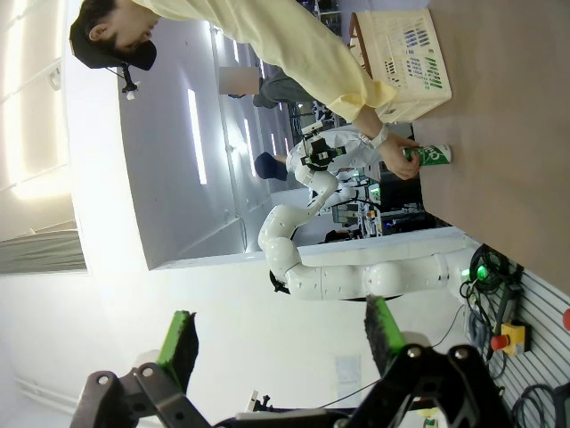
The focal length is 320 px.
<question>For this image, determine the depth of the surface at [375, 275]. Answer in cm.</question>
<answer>Roughly 91.7 centimetres.</answer>
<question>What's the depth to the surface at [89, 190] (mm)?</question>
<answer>Roughly 2049 millimetres.</answer>
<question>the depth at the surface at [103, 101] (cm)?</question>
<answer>Roughly 196.9 centimetres.</answer>
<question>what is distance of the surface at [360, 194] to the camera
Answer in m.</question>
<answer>Roughly 3.128 metres.</answer>
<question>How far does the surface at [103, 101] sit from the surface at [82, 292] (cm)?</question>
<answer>Roughly 147.6 centimetres.</answer>
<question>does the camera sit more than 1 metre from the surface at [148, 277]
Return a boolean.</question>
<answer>True</answer>
